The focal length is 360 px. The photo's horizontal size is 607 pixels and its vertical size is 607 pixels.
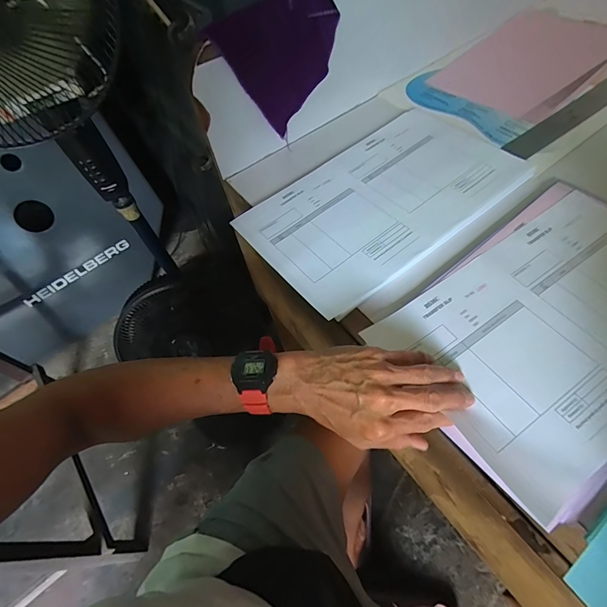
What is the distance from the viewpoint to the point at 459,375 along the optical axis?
1.157 feet

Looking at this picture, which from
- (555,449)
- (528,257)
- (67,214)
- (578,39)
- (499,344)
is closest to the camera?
(555,449)

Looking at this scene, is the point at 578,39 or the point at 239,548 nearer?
the point at 239,548

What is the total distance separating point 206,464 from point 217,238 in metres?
1.008

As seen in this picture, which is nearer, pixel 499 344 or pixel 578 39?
pixel 499 344

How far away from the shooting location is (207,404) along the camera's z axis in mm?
339

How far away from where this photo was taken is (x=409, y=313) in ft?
1.327

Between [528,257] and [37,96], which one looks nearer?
[528,257]

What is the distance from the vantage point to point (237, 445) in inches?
45.62

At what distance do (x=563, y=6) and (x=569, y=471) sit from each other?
3.170ft

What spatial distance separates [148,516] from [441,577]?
0.825m

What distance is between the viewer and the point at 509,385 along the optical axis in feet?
1.150

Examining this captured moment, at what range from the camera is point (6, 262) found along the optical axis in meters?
1.208

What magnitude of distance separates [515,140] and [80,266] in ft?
4.516

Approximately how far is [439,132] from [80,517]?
139.4 cm

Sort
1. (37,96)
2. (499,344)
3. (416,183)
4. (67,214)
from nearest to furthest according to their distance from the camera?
(499,344)
(416,183)
(37,96)
(67,214)

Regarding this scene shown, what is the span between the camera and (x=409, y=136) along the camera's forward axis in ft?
1.873

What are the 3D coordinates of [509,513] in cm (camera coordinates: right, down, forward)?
(21.5, 21.9, 38.0)

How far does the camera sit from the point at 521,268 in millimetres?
418

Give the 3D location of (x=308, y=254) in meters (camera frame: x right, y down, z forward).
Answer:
(0.007, -0.063, 0.471)

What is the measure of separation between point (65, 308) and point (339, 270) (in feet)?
4.946

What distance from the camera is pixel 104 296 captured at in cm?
159.0

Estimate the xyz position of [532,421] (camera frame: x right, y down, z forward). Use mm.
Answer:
(207, 107, 330)
